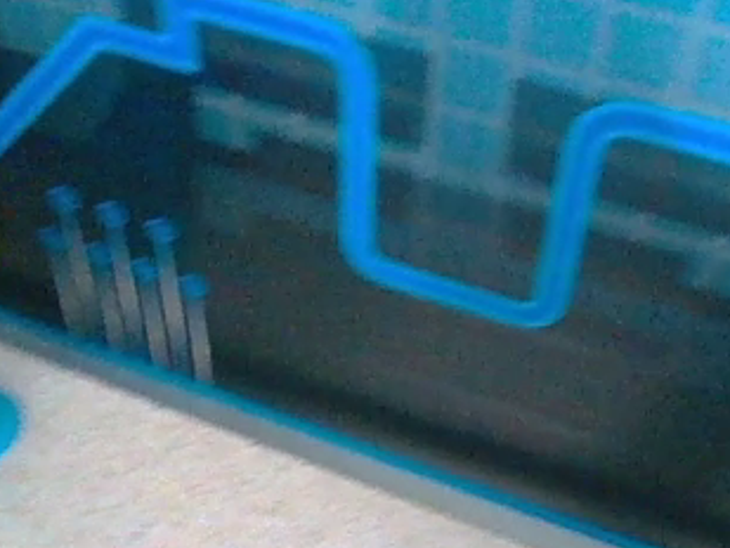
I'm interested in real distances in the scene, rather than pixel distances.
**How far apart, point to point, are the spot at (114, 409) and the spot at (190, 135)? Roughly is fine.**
22cm.

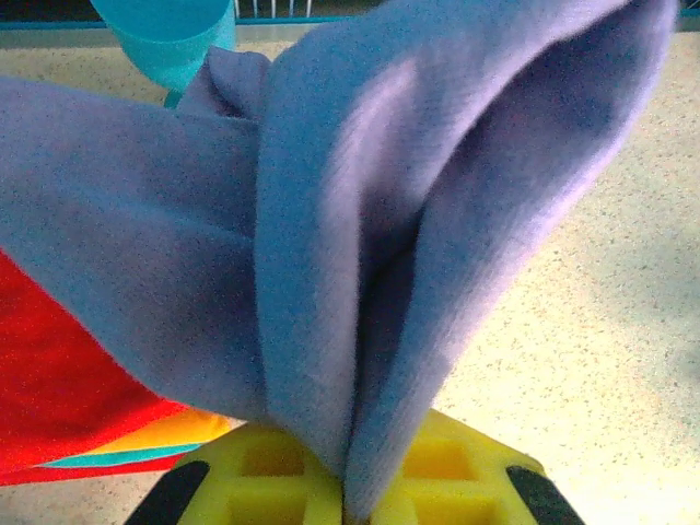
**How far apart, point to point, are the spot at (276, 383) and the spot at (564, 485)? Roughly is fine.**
46cm.

